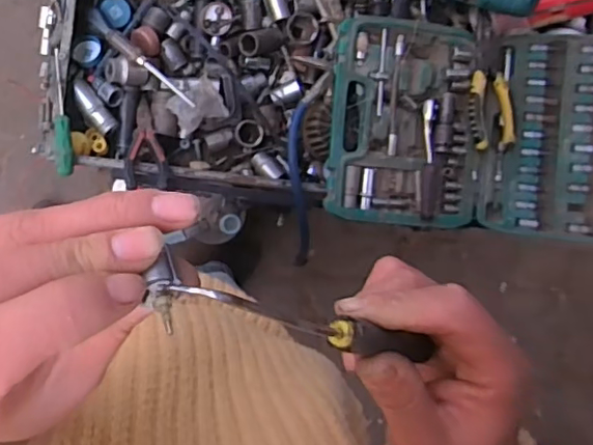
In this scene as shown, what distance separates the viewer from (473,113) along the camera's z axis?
2.464 ft

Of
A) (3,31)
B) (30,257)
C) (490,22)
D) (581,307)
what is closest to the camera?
(30,257)

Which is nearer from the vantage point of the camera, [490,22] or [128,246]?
[128,246]

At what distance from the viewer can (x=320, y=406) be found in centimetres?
35.2

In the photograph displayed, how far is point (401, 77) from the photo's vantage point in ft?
2.435

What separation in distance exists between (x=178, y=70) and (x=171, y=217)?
596 mm

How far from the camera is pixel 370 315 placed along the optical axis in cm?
25.0

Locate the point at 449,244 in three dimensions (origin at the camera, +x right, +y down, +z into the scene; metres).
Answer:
(0.340, 0.044, 1.473)

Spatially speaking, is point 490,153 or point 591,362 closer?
point 490,153

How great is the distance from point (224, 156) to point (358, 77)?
0.196 meters

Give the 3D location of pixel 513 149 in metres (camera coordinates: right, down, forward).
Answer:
(0.253, -0.091, 0.768)

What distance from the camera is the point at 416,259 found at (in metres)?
1.487

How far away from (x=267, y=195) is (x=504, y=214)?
0.943 feet

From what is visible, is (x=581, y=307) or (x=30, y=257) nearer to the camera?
(x=30, y=257)

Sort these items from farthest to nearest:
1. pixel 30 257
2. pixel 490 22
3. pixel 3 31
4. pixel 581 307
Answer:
pixel 581 307
pixel 3 31
pixel 490 22
pixel 30 257

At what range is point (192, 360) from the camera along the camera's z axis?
365mm

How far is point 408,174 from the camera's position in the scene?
2.480 feet

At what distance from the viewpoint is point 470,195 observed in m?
0.774

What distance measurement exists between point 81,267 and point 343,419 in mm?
227

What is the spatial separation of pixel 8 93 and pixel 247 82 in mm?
755

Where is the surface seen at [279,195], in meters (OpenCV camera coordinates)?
(-0.025, -0.035, 0.739)

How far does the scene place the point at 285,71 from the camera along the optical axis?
77.0cm

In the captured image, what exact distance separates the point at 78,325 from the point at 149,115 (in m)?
0.601
